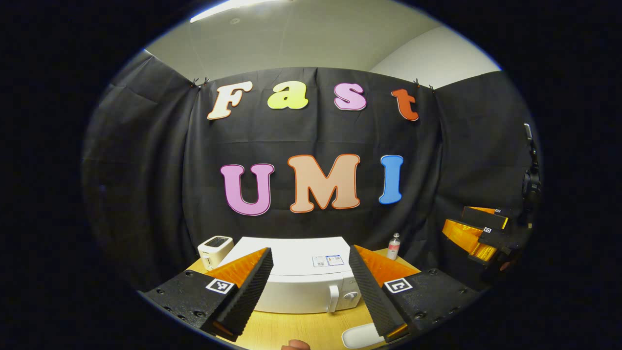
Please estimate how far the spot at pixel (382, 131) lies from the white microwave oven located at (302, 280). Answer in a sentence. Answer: Going straight from the spot at pixel (382, 131) to the white microwave oven located at (302, 280) covers 83.8 centimetres.
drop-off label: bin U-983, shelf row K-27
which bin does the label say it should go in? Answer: bin U-983
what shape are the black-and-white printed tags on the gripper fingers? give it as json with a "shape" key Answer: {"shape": "square"}
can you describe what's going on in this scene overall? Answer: a wide fisheye view looks past two black and orange gripper fingers at a wooden table with a white boxy appliance on it. a small bottle and a smaller white device sit on either side of the appliance. behind it all, colorful cutout letters hang on black curtains.
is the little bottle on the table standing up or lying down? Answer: it's standing upright.
